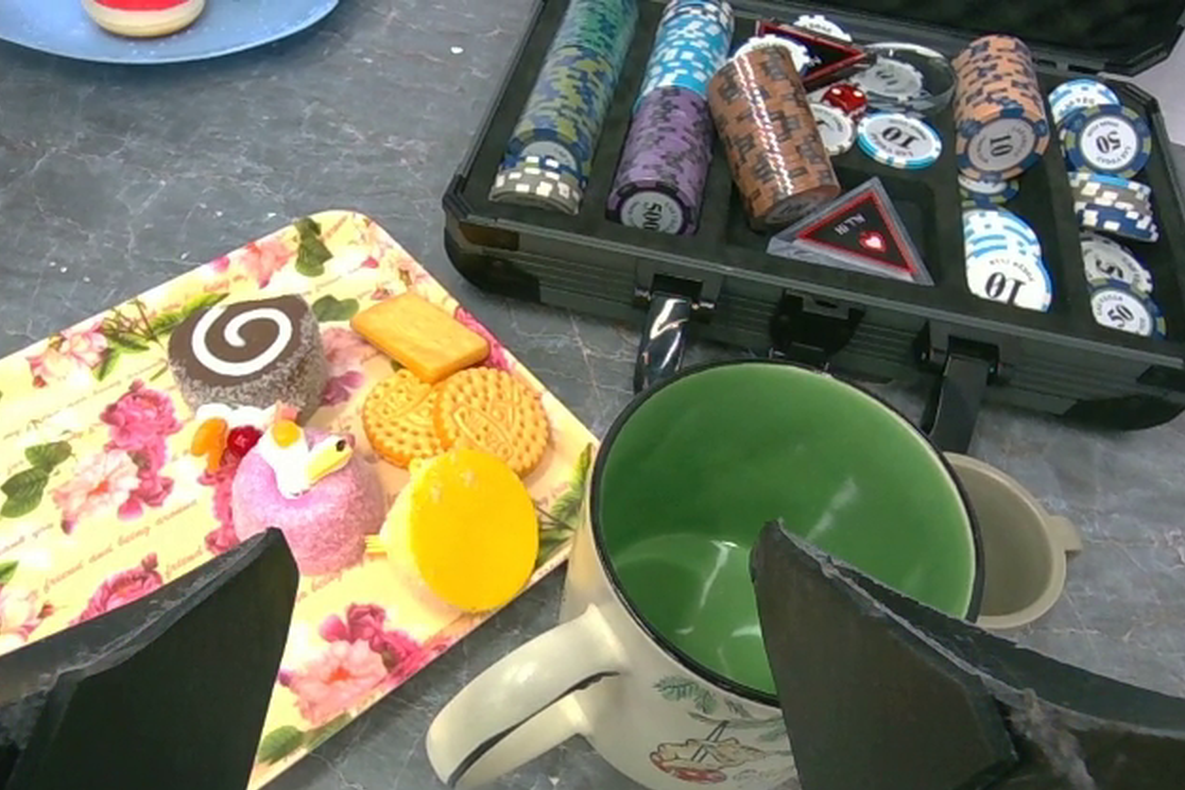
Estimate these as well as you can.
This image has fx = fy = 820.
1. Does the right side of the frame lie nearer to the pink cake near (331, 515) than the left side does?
no
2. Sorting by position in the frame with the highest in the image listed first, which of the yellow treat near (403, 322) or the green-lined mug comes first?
the yellow treat
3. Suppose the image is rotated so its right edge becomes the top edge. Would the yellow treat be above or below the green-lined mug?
below
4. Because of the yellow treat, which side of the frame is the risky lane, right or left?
left
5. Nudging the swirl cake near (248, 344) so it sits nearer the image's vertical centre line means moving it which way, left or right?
right
